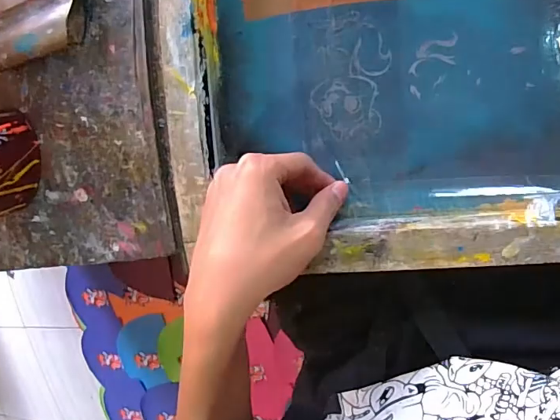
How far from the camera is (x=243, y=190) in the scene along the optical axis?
30.1 cm

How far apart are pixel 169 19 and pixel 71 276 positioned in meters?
1.057

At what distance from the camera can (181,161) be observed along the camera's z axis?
36.2 cm

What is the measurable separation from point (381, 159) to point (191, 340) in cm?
19.0

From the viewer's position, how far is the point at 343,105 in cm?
35.7

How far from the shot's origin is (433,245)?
326 millimetres

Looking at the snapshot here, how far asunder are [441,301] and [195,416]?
21.9 cm

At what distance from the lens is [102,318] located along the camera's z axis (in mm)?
1241

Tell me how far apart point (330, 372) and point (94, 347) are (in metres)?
1.061

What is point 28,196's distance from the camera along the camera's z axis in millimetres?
461

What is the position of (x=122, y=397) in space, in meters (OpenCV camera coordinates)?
(-0.491, 0.524, 1.299)

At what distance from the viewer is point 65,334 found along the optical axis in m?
1.299

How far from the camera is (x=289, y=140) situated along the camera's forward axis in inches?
14.77

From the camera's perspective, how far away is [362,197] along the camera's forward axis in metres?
0.363

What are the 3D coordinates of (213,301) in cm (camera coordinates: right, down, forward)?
(-4.1, 5.4, 29.0)

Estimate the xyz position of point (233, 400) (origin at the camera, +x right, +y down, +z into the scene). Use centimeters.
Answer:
(-3.8, 13.2, 32.4)

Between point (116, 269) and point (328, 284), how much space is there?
0.922 metres

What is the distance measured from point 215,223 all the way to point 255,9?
0.570 feet
